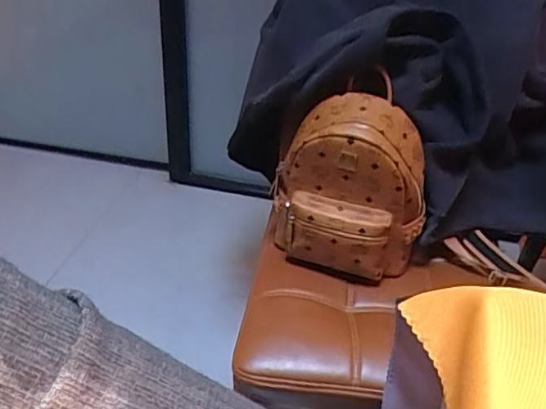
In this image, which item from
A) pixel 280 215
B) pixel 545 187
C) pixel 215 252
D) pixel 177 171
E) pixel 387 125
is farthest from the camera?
pixel 177 171

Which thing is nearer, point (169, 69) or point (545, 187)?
point (545, 187)

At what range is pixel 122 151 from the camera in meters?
2.31

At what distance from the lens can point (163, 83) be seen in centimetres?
195.2

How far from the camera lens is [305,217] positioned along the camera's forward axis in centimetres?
84.3

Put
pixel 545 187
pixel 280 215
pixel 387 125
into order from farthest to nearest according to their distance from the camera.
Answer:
pixel 545 187 → pixel 280 215 → pixel 387 125

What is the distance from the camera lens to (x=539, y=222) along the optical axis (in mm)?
972

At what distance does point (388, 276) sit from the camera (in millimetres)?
914

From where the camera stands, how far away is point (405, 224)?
84.3 centimetres

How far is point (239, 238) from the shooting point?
1773 mm

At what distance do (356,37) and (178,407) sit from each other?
1.997 ft

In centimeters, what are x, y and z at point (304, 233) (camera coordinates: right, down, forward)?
(4.6, 4.3, 85.7)

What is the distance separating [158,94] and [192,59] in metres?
0.30

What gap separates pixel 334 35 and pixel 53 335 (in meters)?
0.68

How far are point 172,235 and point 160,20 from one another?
671mm

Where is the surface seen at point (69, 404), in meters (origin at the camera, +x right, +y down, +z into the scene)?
(-0.064, 0.063, 0.181)

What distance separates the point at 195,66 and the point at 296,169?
100.4 cm

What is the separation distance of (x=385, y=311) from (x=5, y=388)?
75.9cm

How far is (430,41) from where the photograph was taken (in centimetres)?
77.3

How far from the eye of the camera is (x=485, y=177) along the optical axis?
100.2 centimetres

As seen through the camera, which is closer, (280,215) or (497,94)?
(497,94)

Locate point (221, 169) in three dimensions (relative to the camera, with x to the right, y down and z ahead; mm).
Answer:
(-167, -113, 1859)
